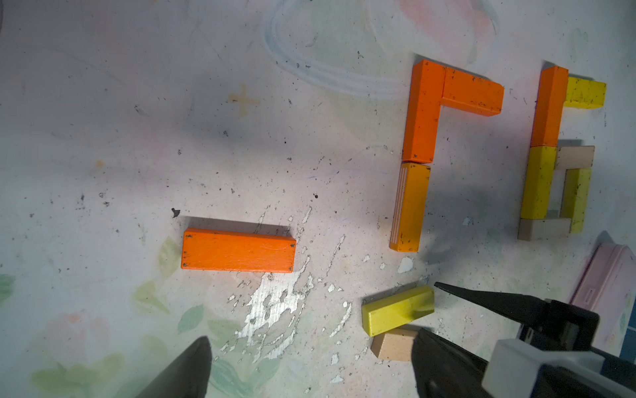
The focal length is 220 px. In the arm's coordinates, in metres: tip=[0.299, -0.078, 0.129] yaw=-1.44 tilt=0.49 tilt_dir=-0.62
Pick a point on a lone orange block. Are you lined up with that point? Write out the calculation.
Lone orange block: pixel (238, 249)
Going straight down, the gripper lands at: (270, 261)
Error right in the image: about -0.026 m
Error up in the image: about 0.012 m
Image right, in the arm's axes = (cos(yaw), sin(yaw)) = (cos(-1.44), sin(-1.44)) = (0.130, -0.991)
Image up, in the arm's axes = (-sin(yaw), cos(yaw)) = (0.991, 0.130)
Move = error right * image right + error up * image up = -0.026 * (0.130, -0.991) + 0.012 * (0.991, 0.130) = (0.009, 0.027) m
Target = tip + move = (0.299, -0.078) + (0.009, 0.027) = (0.308, -0.051) m
Distance to move = sqrt(0.009^2 + 0.027^2) = 0.028 m
Lined up (within 0.02 m)? 0.028 >= 0.02, so no
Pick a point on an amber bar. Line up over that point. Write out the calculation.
Amber bar: pixel (411, 206)
Going straight down, the gripper lands at: (270, 261)
Error right in the image: about 0.146 m
Error up in the image: about 0.039 m
Image right, in the arm's axes = (cos(yaw), sin(yaw)) = (cos(-1.44), sin(-1.44)) = (0.130, -0.991)
Image up, in the arm's axes = (-sin(yaw), cos(yaw)) = (0.991, 0.130)
Move = error right * image right + error up * image up = 0.146 * (0.130, -0.991) + 0.039 * (0.991, 0.130) = (0.058, -0.140) m
Target = tip + move = (0.299, -0.078) + (0.058, -0.140) = (0.357, -0.218) m
Distance to move = sqrt(0.058^2 + (-0.140)^2) = 0.152 m
Already lined up (within 0.02 m)? 0.152 >= 0.02, so no
